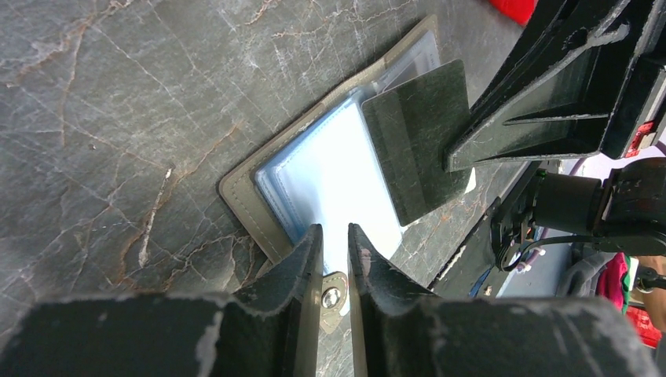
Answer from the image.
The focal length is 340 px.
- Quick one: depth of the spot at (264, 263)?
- 0.14 m
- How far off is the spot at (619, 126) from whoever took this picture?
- 0.17 m
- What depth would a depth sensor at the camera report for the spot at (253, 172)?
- 0.13 m
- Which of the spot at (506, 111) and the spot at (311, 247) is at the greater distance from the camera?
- The spot at (506, 111)
